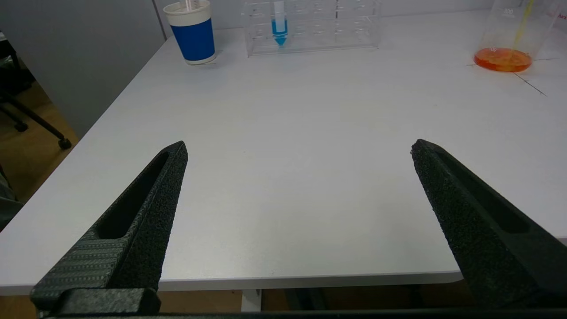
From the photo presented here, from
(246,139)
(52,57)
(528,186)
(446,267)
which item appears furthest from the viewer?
(52,57)

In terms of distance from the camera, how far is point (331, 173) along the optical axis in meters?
0.290

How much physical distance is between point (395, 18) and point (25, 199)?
1.788m

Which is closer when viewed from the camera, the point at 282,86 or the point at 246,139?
the point at 246,139

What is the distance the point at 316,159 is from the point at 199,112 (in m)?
0.188

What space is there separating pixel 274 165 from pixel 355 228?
0.109 meters

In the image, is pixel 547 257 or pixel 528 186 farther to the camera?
pixel 528 186

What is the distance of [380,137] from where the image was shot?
1.066ft

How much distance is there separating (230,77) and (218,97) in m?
0.065

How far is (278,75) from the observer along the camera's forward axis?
0.458 metres

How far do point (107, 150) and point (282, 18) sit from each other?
0.359 metres

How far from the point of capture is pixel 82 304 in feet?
0.192

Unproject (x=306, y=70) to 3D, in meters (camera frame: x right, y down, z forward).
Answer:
(0.043, -0.142, 0.466)

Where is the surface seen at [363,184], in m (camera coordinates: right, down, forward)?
(0.080, 0.026, 0.276)

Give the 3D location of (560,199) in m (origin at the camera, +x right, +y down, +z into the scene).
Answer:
(0.242, 0.036, 0.245)

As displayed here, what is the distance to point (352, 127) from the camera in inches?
13.46

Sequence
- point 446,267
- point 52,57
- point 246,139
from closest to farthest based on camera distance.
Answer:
point 446,267 < point 246,139 < point 52,57

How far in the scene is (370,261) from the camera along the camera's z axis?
21.7 centimetres

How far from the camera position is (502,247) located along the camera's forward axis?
2.77 inches

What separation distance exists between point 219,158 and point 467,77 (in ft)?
1.211

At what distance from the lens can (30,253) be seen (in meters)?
0.250

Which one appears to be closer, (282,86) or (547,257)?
(547,257)

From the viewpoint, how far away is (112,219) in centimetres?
8.0
